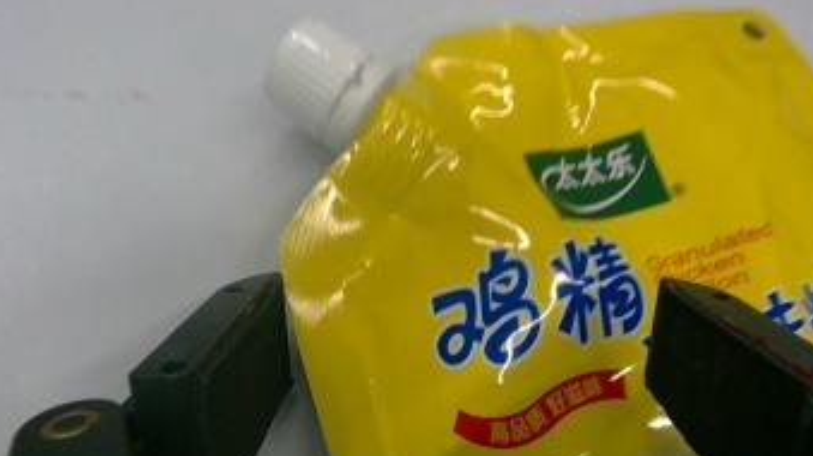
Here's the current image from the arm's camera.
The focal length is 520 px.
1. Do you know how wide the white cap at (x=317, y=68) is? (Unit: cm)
around 2.3 centimetres
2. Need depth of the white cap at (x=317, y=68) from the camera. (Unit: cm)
around 10.5 centimetres
